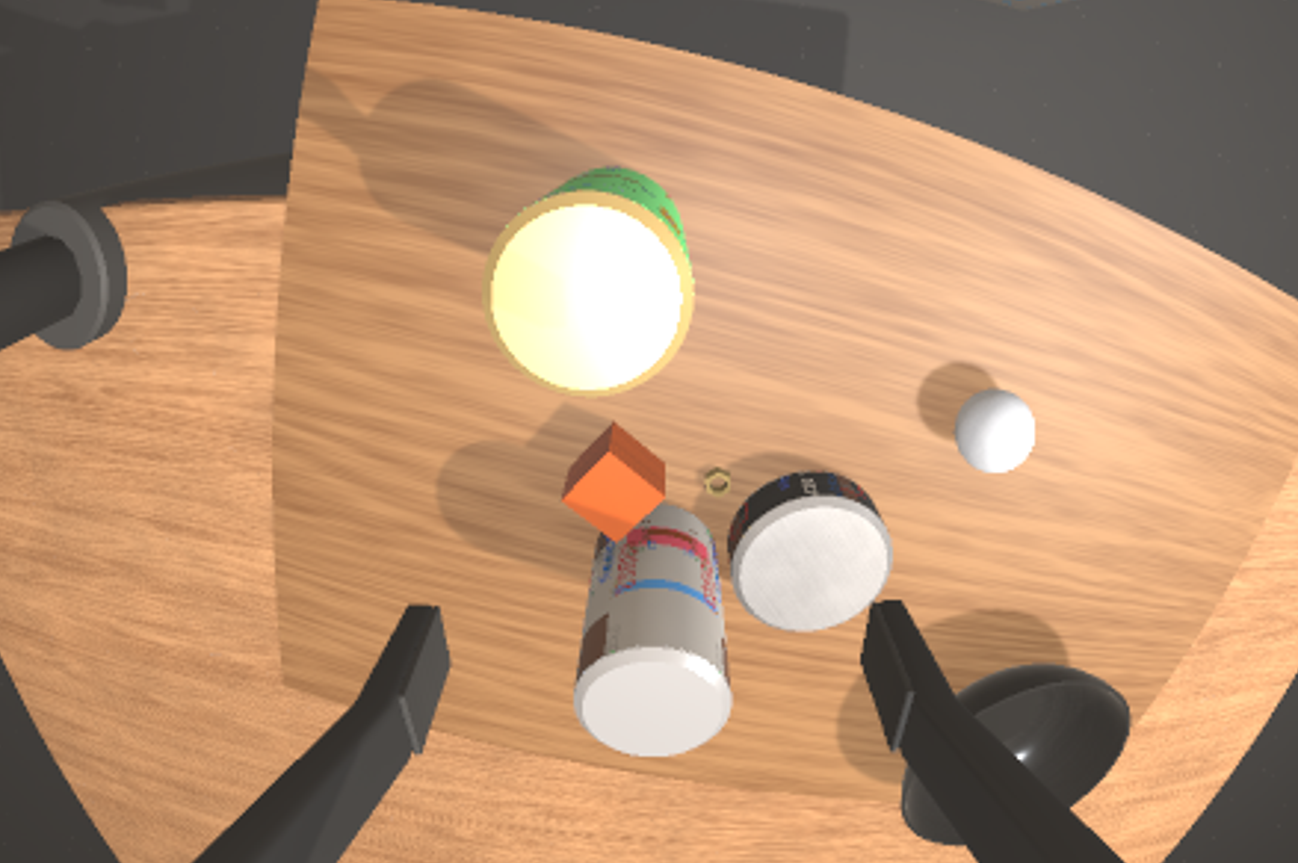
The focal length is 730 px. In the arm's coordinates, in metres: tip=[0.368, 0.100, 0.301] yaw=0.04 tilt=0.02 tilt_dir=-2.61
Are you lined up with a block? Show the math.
Block: at (616, 483)
Spot straight below the gripper: (659, 319)
Offset right in the picture ~ -0.021 m
Offset up in the picture ~ -0.068 m
Picture right, in the arm's axes = (cos(yaw), sin(yaw)) = (cos(0.04), sin(0.04)) = (0.999, 0.040)
Picture up, in the arm's axes = (-sin(yaw), cos(yaw)) = (-0.040, 0.999)
Move = offset right * picture right + offset up * picture up = -0.021 * (0.999, 0.040) + (-0.068) * (-0.040, 0.999) = (-0.018, -0.069) m
Goal = tip + move = (0.368, 0.100) + (-0.018, -0.069) = (0.350, 0.031) m
Distance to move = sqrt((-0.018)**2 + (-0.069)**2) = 0.071 m
Lined up (within 0.02 m)? 0.071 >= 0.02, so no
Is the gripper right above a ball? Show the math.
Ball: at (994, 430)
Spot straight below the gripper: (659, 319)
Offset right in the picture ~ 0.161 m
Offset up in the picture ~ -0.040 m
Picture right, in the arm's axes = (cos(yaw), sin(yaw)) = (cos(0.04), sin(0.04)) = (0.999, 0.040)
Picture up, in the arm's axes = (-sin(yaw), cos(yaw)) = (-0.040, 0.999)
Move = offset right * picture right + offset up * picture up = 0.161 * (0.999, 0.040) + (-0.040) * (-0.040, 0.999) = (0.162, -0.034) m
Goal = tip + move = (0.368, 0.100) + (0.162, -0.034) = (0.530, 0.066) m
Distance to move = sqrt(0.162**2 + (-0.034)**2) = 0.166 m
Lined up (within 0.02 m)? 0.166 >= 0.02, so no
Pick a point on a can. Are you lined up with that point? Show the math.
Can: at (592, 285)
Spot straight below the gripper: (659, 319)
Offset right in the picture ~ -0.019 m
Offset up in the picture ~ 0.045 m
Picture right, in the arm's axes = (cos(yaw), sin(yaw)) = (cos(0.04), sin(0.04)) = (0.999, 0.040)
Picture up, in the arm's axes = (-sin(yaw), cos(yaw)) = (-0.040, 0.999)
Move = offset right * picture right + offset up * picture up = -0.019 * (0.999, 0.040) + 0.045 * (-0.040, 0.999) = (-0.021, 0.044) m
Goal = tip + move = (0.368, 0.100) + (-0.021, 0.044) = (0.347, 0.144) m
Distance to move = sqrt((-0.021)**2 + 0.044**2) = 0.049 m
Lined up (within 0.02 m)? 0.049 >= 0.02, so no
